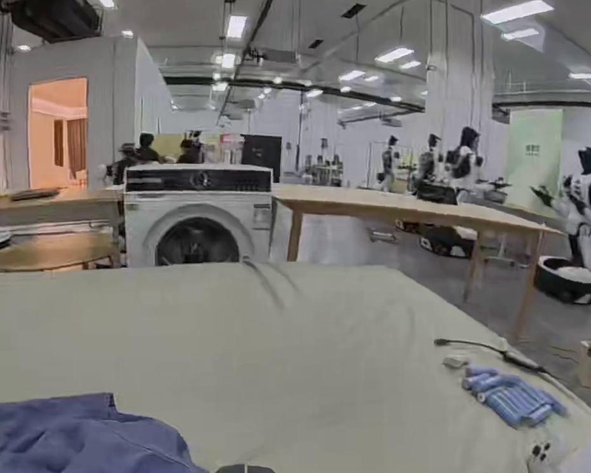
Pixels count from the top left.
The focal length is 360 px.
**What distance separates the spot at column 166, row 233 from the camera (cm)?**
139.1 cm

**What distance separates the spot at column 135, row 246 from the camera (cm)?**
136.2 cm

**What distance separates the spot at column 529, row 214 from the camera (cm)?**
389.1 cm

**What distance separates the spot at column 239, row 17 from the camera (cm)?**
591.5 cm

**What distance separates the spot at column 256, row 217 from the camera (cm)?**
146.0 cm

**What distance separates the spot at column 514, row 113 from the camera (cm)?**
469.6 cm

